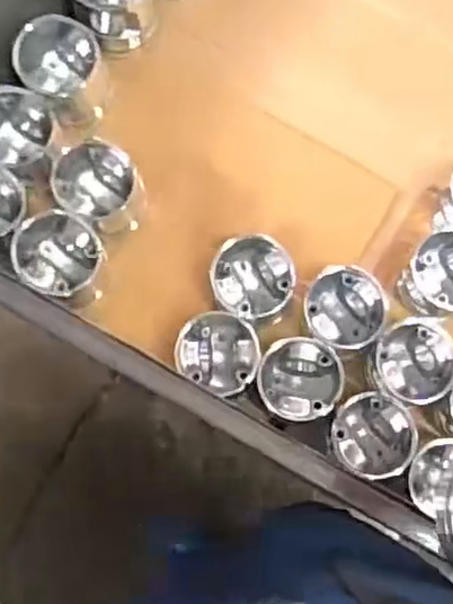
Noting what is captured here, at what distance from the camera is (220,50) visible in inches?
38.49

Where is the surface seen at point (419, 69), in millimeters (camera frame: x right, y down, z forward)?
(266, -314, 985)

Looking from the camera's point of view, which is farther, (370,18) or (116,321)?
(370,18)

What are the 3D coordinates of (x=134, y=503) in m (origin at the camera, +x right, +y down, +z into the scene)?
(-0.167, 0.371, 1.293)

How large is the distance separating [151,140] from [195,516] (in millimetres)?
703

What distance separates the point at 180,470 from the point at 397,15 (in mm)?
824

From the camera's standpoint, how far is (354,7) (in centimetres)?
100.6

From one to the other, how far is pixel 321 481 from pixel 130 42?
639 millimetres

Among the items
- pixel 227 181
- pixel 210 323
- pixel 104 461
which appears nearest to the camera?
pixel 210 323

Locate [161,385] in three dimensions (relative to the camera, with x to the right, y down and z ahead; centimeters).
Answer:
(-5.3, 7.1, 59.2)

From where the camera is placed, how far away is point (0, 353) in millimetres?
1470

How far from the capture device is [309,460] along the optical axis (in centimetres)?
56.4

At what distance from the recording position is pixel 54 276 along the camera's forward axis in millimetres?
816

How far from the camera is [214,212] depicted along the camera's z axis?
3.003ft

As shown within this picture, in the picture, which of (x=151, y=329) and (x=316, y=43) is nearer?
(x=151, y=329)

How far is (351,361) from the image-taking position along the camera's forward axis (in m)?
0.840

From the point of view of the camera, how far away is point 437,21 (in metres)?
0.995

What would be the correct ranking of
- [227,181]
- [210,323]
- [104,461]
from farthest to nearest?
[104,461], [227,181], [210,323]

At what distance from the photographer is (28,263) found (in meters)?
0.828

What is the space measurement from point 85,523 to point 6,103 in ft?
2.495

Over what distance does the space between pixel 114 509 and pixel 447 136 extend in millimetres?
854

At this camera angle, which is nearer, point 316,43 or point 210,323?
point 210,323

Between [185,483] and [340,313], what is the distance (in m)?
0.592
